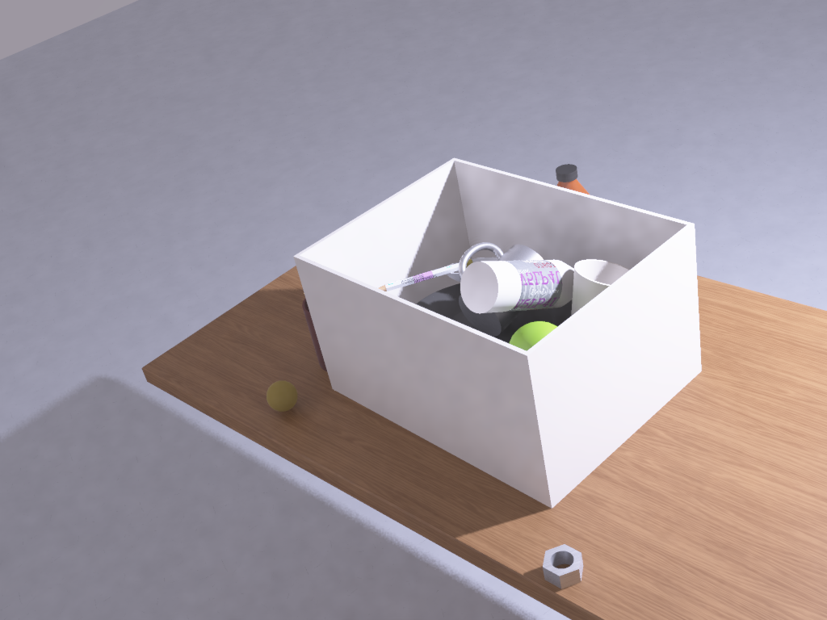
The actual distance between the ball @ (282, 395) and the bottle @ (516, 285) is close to 1.3 ft.
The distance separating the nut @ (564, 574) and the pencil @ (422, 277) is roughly 1.6 ft.
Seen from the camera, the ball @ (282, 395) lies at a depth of 4.6 ft.
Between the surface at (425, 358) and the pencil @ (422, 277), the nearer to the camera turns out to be the surface at (425, 358).
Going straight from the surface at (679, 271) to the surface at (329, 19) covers 13.3 ft.
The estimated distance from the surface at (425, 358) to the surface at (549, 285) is 0.6 ft.
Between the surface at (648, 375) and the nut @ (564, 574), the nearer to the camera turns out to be the nut @ (564, 574).
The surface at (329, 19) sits 16.4 ft from the camera.
